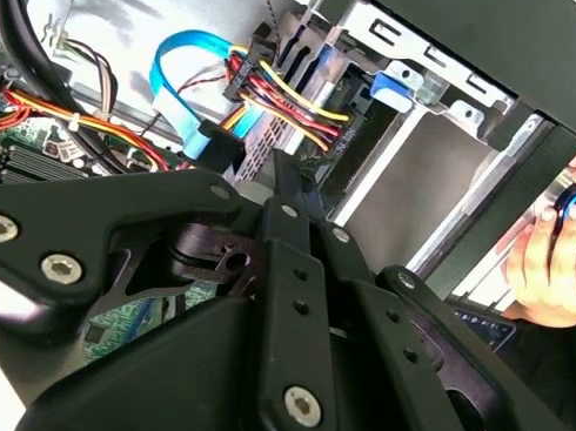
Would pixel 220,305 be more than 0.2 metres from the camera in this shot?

No

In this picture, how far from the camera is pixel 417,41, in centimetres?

It's roughly 17.2 centimetres from the lens.

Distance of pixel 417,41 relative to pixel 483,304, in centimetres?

Approximately 40.7 centimetres.

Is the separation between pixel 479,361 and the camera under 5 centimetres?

No

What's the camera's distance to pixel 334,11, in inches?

I'd say 6.3 inches.

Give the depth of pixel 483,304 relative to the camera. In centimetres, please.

Pixel 483,304 sits about 51.1 centimetres away.

